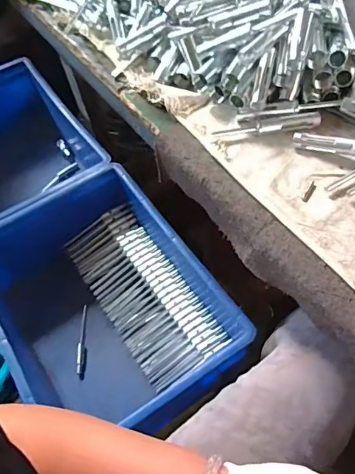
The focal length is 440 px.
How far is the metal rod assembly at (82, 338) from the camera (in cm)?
73.9
